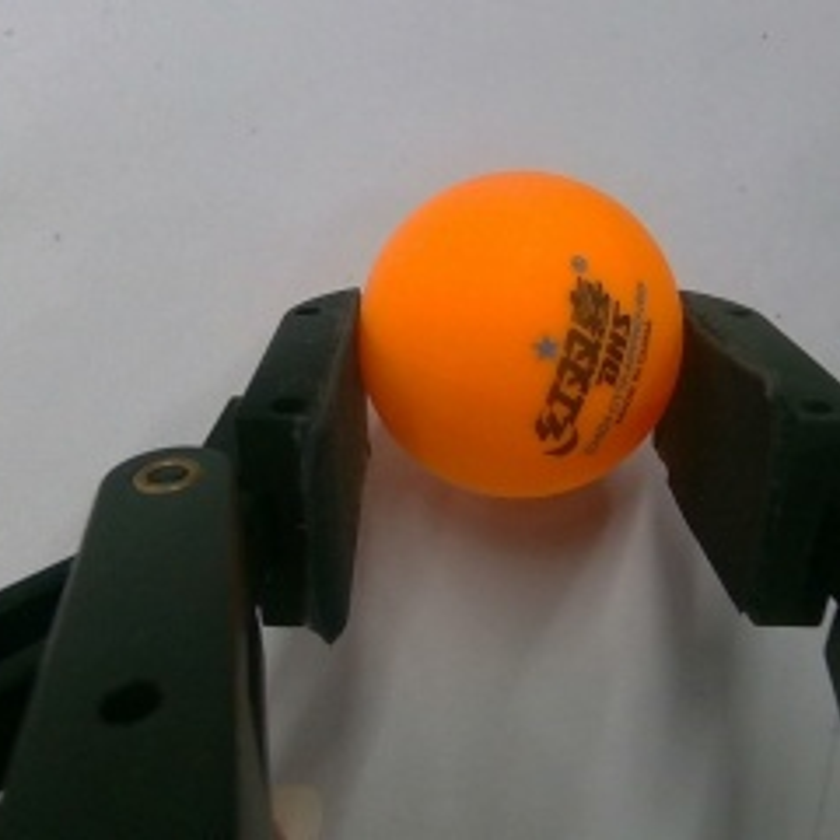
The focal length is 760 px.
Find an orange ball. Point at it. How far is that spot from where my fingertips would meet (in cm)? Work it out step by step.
Where the fingertips would meet: pixel (498, 387), depth ≈ 10.8 cm
Orange ball: pixel (519, 330), depth ≈ 7.0 cm
Ahead = object depth − fingertip depth = 7.0 − 10.8 = -3.8 cm
Right of the fingertips ≈ 0.0 cm
Down from the fingertips ≈ -0.4 cm
Distance = √(ahead² + right² + down²) = √((-3.8)² + 0.0² + (-0.4)²) = 3.8 cm
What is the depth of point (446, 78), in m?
0.15
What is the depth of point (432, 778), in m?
0.09
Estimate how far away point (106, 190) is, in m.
0.12
